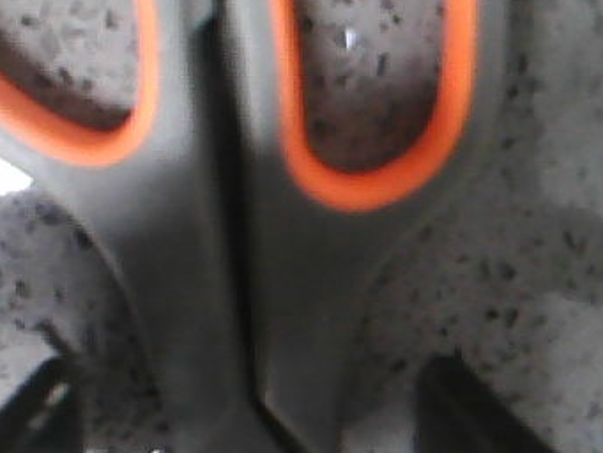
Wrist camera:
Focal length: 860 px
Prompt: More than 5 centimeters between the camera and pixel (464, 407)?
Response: Yes.

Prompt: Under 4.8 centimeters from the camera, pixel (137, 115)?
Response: No.

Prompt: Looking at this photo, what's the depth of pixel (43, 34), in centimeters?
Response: Somewhere near 11.2 centimeters.

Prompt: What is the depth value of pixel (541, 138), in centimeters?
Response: Its depth is about 12.0 centimeters.

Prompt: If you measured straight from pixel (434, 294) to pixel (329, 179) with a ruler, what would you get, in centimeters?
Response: approx 2.7 centimeters

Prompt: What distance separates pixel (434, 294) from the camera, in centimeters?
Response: The depth is 12.6 centimeters.

